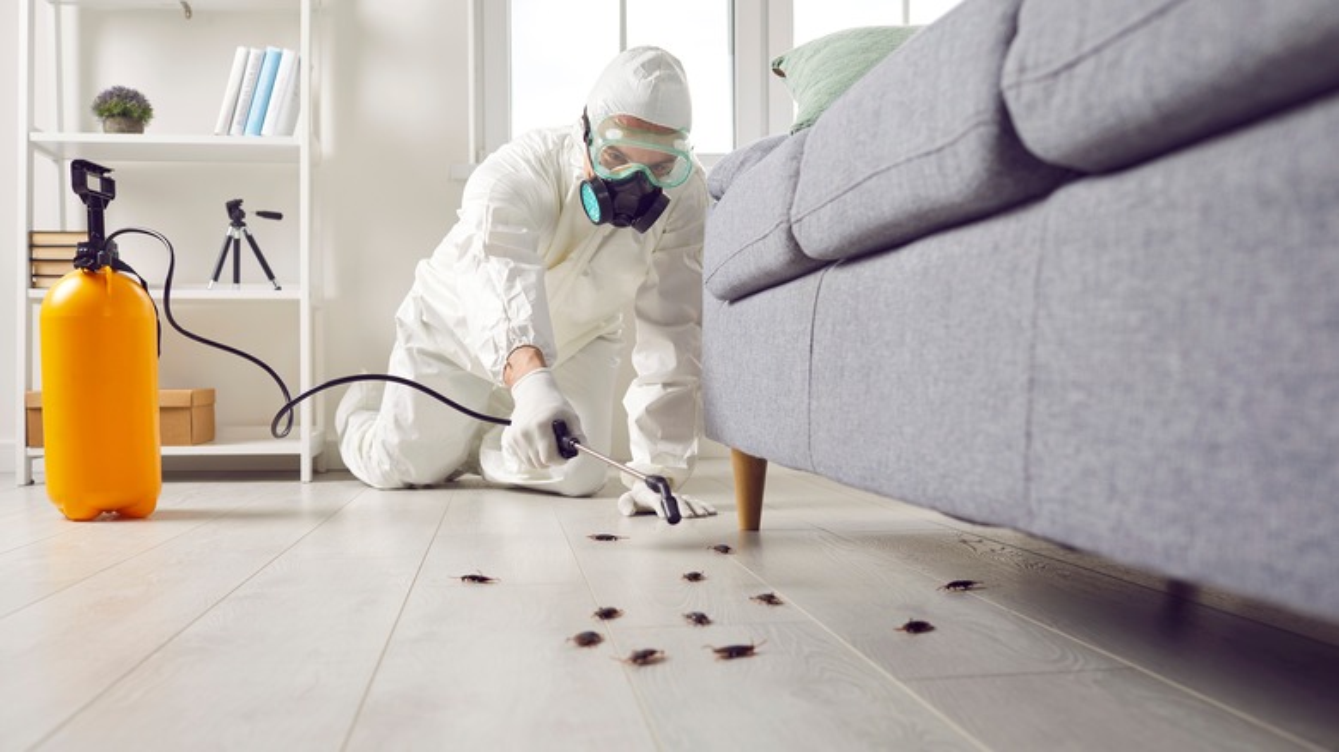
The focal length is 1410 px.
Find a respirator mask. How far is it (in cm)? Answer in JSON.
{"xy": [632, 170], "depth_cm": 228.5}
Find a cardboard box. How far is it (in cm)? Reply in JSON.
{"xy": [172, 418], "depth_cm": 284.6}
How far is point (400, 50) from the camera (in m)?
3.154
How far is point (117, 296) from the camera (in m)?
2.231
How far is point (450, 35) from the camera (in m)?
3.176
